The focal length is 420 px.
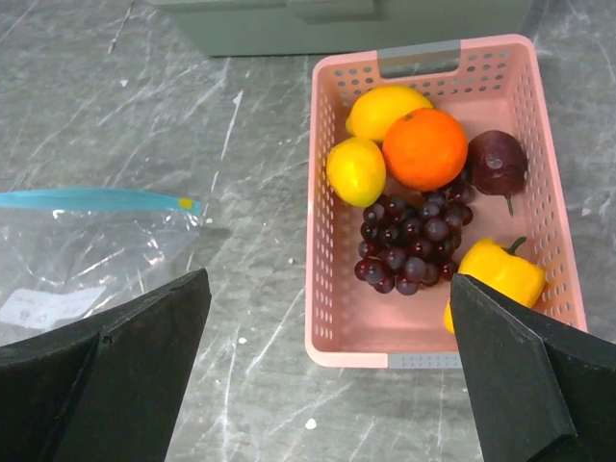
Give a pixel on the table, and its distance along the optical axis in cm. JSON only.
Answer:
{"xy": [122, 115], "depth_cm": 57.3}

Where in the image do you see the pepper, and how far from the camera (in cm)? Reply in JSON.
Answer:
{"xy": [499, 274], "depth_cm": 31.8}

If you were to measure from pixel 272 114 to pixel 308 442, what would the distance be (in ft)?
1.192

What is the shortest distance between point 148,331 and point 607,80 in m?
0.515

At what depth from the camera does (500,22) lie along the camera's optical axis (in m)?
0.430

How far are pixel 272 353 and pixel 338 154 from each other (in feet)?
0.678

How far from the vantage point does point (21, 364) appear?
2.77 inches

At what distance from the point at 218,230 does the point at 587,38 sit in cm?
47.1

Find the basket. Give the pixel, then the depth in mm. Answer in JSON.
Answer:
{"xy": [324, 241], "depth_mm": 394}

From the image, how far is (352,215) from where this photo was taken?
443 mm

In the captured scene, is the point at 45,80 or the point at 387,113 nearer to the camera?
the point at 387,113

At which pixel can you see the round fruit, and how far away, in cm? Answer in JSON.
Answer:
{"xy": [497, 162], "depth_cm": 36.8}

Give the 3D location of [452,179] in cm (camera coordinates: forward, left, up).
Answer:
(36.7, -13.1, 4.6)

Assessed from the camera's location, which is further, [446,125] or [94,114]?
[94,114]

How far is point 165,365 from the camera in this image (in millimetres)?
118

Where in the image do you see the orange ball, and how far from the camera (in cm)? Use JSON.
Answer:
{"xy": [424, 148], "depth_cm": 35.0}

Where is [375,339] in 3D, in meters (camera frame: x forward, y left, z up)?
(0.396, -0.065, -0.104)

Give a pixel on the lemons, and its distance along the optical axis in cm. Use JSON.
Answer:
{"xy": [356, 169], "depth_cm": 35.0}

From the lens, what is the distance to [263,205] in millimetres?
477

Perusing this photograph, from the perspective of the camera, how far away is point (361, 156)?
35.4 centimetres

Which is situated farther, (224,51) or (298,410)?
(224,51)

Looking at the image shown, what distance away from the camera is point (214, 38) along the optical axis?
1.724 ft

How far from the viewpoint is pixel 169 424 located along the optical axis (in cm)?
12.2
